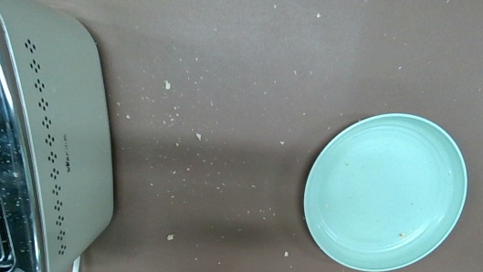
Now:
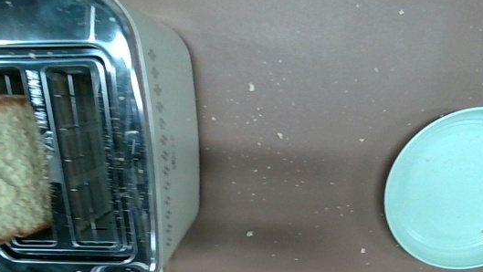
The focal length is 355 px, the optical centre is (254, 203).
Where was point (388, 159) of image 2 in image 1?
[308, 162]
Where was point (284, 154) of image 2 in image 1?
[203, 156]
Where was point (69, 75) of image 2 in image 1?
out of view
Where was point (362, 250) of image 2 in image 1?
[286, 253]
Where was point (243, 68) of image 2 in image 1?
[158, 64]
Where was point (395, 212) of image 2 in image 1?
[316, 215]
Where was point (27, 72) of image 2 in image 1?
out of view
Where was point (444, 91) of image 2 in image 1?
[361, 97]
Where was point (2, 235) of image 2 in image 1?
out of view
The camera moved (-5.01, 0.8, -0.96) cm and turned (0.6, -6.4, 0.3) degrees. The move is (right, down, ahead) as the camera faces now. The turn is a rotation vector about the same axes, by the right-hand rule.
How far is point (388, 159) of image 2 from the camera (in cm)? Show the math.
Same point in image 1: (308, 162)
Lens distortion: small
With the camera's turn undone = (308, 162) rotated by (-0.6, 6.4, -0.3) degrees = (349, 164)
Parallax in x = 349 - 388 = -39 px
Pixels from centre = 349 - 254 = 95 px
Depth = (focal length · move right - pixels from centre · move ahead) / parallax = (355 · (-5.01) - 95 · (-0.96)) / (-39) = (-1778.55 - (-91.2)) / (-39) = -1687.35 / (-39) = 43.3 cm
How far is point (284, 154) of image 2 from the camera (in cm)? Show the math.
Same point in image 1: (203, 156)
Lens distortion: small
With the camera's turn undone = (203, 156) rotated by (-0.6, 6.4, -0.3) degrees = (243, 160)
Parallax in x = 243 - 284 = -41 px
Pixels from centre = 243 - 254 = -11 px
Depth = (focal length · move right - pixels from centre · move ahead) / parallax = (355 · (-5.01) - (-11) · (-0.96)) / (-41) = (-1778.55 - 10.56) / (-41) = -1789.11 / (-41) = 43.6 cm
